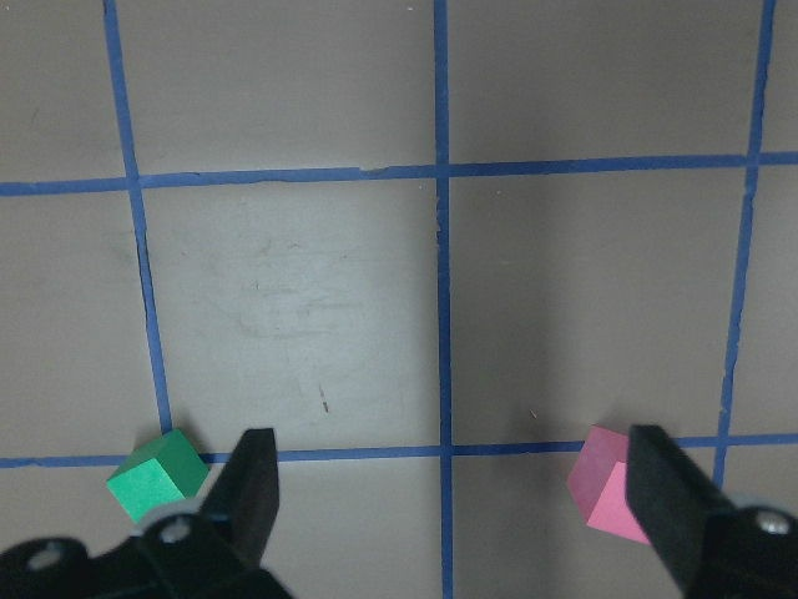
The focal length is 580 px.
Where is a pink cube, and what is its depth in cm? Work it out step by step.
Pixel: (596, 481)
Edges: (591, 429), (612, 533)
Size in pixels = sqrt((612 - 591)^2 + (533 - 429)^2) = 106 px
Real size ≈ 8.2 cm
Distance from the camera = focal length * real size / size in pixels = 580 * 8.2 / 106 = 44.9 cm
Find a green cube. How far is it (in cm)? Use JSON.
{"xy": [165, 471], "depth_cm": 45.6}
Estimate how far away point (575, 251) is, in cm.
46.2
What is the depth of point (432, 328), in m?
0.48
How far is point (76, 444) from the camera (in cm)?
50.0
